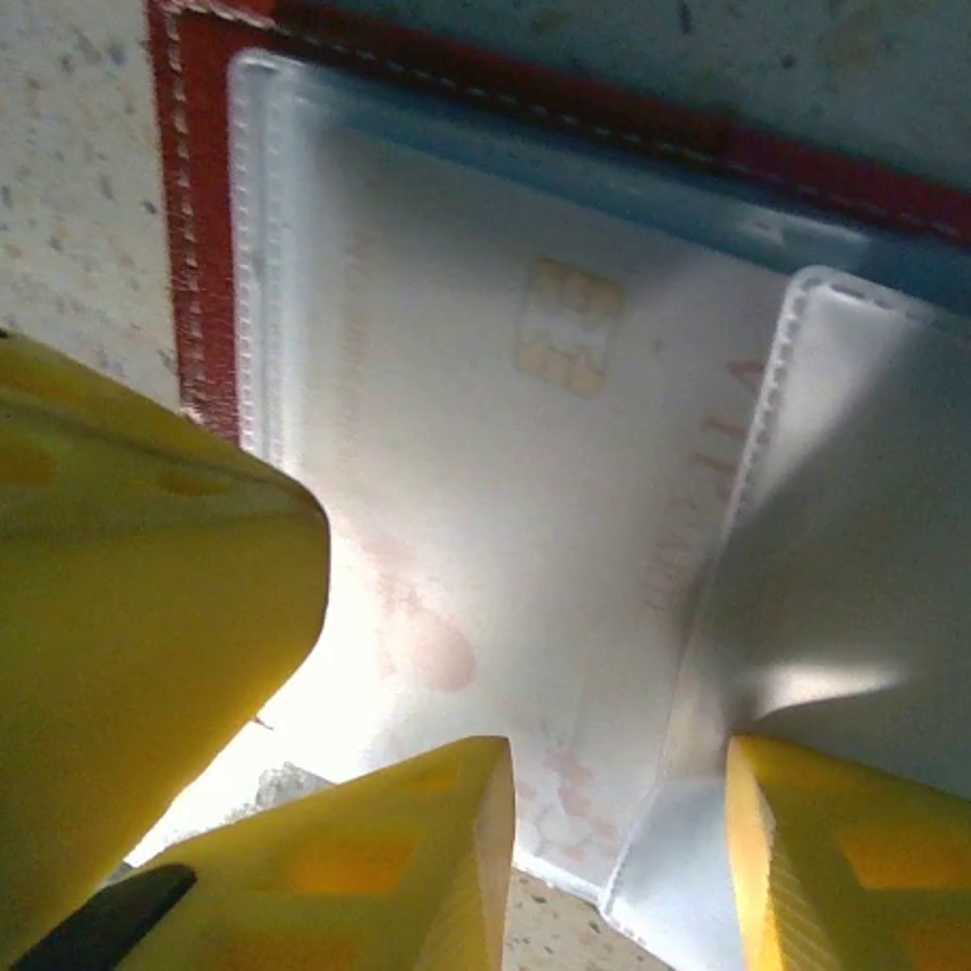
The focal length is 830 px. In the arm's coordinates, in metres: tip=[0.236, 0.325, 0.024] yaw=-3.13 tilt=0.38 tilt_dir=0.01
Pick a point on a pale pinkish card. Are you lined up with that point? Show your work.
Pale pinkish card: at (541, 442)
Spot straight below the gripper: (636, 745)
Offset right in the picture ≈ -0.011 m
Offset up in the picture ≈ 0.038 m
Picture right, in the arm's axes = (cos(yaw), sin(yaw)) = (cos(-3.13), sin(-3.13)) = (-1.000, -0.012)
Picture up, in the arm's axes = (-sin(yaw), cos(yaw)) = (0.012, -1.000)
Move = offset right · picture right + offset up · picture up = -0.011 · (-1.000, -0.012) + 0.038 · (0.012, -1.000) = (0.011, -0.038) m
Target = tip + move = (0.236, 0.325) + (0.011, -0.038) = (0.247, 0.287) m
Length of the move = √(0.011² + (-0.038)²) = 0.040 m
Lined up (within 0.02 m)? 0.040 ≥ 0.02, so no
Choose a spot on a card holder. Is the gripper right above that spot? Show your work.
Card holder: at (191, 208)
Spot straight below the gripper: (636, 745)
Offset right in the picture ≈ -0.055 m
Offset up in the picture ≈ 0.058 m
Picture right, in the arm's axes = (cos(yaw), sin(yaw)) = (cos(-3.13), sin(-3.13)) = (-1.000, -0.012)
Picture up, in the arm's axes = (-sin(yaw), cos(yaw)) = (0.012, -1.000)
Move = offset right · picture right + offset up · picture up = -0.055 · (-1.000, -0.012) + 0.058 · (0.012, -1.000) = (0.056, -0.057) m
Target = tip + move = (0.236, 0.325) + (0.056, -0.057) = (0.292, 0.268) m
Length of the move = √(0.056² + (-0.057)²) = 0.080 m
Lined up (within 0.02 m)? 0.080 ≥ 0.02, so no
